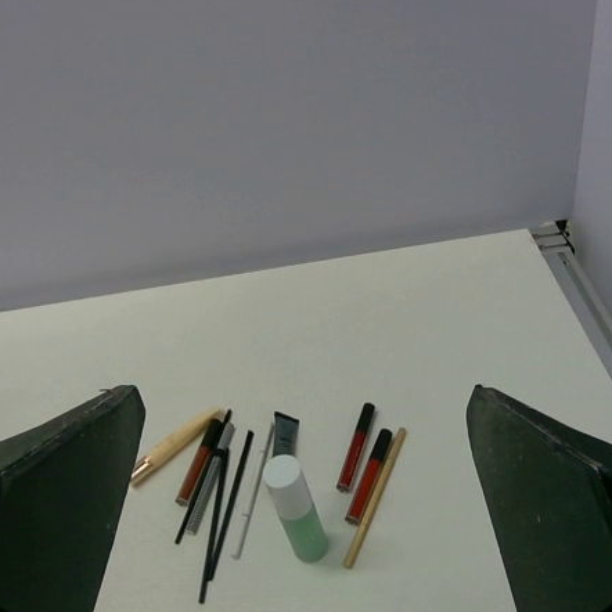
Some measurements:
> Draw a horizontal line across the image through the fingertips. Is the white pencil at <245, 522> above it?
No
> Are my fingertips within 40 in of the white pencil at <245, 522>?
Yes
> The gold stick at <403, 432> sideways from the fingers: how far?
Right 10.1 cm
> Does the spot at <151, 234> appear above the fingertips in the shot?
Yes
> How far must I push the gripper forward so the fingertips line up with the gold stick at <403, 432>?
~19.4 cm
